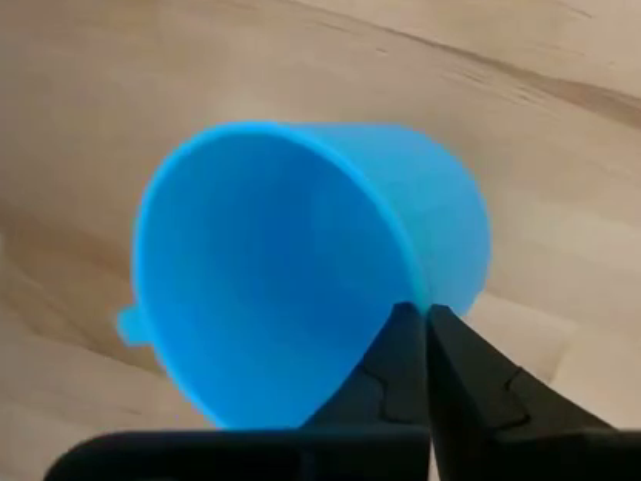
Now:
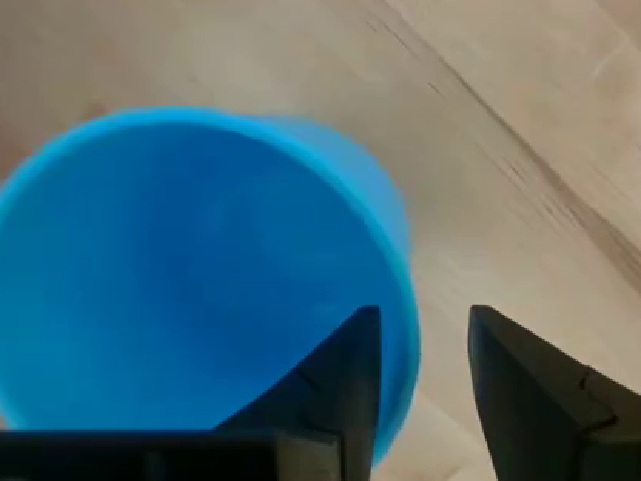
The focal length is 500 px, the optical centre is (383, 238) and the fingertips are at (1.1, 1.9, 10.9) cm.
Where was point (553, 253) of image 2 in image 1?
[547, 131]
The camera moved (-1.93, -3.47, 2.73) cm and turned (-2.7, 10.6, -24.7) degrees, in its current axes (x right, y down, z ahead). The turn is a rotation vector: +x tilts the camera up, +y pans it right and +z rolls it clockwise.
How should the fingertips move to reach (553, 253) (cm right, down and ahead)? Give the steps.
In image 1: (547, 131)
Lens distortion: small
Corrected for the turn = (547, 131) rotated by (2.7, -10.6, 24.7) degrees = (486, 169)
Shift in y = 169 - 253 = -84 px
Pixels from centre = 169 - 238 = -69 px
Depth = (focal length * move down - pixels from centre * move ahead) / shift = (500 * (-3.47) - (-69) * 2.73) / (-84) = (-1735 - (-188.37)) / (-84) = -1546.63 / (-84) = 18.4 cm
Right of the camera = (x - centre x) * depth / focal length = (553 - 383) * 18.4 / 500 = 6.3 cm
Down from the camera = (y - centre y) * depth / focal length = (253 - 238) * 18.4 / 500 = 0.6 cm
Offset = (right, down, depth) - fingertips = (6.3, 0.6, 18.4) - (1.1, 1.9, 10.9) = (5.2, -1.3, 7.5) cm
If I closed now, would that point be between the fingertips? no
